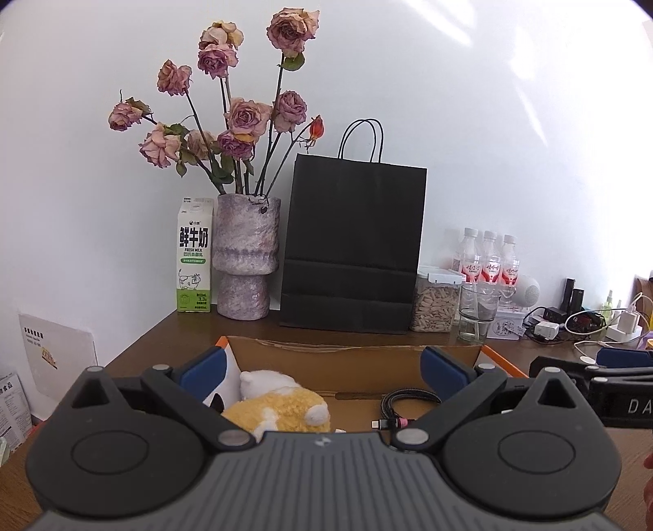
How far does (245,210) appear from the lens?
1.720 feet

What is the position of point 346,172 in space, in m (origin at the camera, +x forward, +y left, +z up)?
(0.545, -0.042, 0.186)

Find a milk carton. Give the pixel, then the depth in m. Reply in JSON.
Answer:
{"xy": [194, 255], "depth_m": 0.562}

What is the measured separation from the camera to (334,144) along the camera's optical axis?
620 mm

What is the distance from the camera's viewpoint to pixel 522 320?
564 millimetres

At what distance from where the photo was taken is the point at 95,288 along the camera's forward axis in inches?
26.03

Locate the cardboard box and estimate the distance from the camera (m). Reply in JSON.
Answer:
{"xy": [351, 360], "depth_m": 0.341}

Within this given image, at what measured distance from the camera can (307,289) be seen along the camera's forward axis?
0.563 m

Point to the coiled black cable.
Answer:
(408,402)

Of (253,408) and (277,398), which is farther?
(277,398)

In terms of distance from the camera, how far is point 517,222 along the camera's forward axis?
0.664m

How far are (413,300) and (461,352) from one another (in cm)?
22.6

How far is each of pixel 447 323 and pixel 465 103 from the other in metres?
0.533

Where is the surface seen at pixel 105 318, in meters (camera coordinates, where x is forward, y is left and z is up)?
(0.677, 0.602, -0.125)

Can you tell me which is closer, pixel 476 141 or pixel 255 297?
pixel 255 297

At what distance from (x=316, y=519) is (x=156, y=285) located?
2.453 ft

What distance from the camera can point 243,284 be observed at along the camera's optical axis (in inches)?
22.21

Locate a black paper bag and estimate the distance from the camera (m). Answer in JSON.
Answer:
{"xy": [353, 249], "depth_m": 0.558}

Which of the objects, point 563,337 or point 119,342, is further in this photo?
point 119,342

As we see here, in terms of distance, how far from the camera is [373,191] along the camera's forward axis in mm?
546

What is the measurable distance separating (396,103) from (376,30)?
21.6cm
